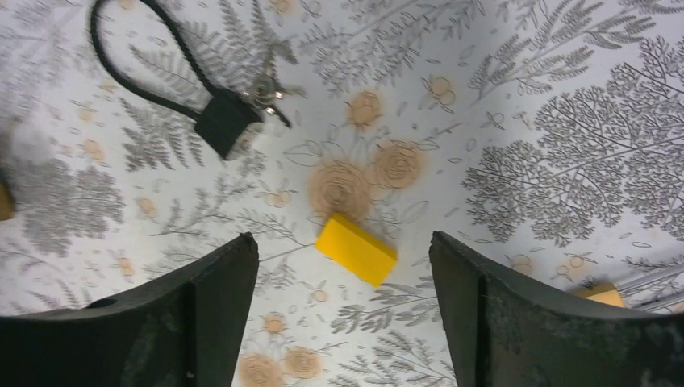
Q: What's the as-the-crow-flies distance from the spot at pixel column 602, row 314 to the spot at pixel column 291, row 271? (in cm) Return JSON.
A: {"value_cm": 20.9}
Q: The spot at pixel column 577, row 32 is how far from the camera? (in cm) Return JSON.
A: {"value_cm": 17.4}
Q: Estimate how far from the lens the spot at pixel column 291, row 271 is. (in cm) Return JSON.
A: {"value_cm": 25.1}
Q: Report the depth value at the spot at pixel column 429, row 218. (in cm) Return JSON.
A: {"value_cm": 21.7}
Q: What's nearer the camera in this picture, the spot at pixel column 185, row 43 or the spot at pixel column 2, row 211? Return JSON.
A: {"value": "spot at pixel column 185, row 43"}
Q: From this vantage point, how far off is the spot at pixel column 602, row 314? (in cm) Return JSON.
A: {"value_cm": 6.2}
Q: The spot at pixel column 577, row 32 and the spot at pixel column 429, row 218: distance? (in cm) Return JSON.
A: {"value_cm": 12.4}
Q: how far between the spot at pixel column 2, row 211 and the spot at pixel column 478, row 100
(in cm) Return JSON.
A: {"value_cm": 38.6}
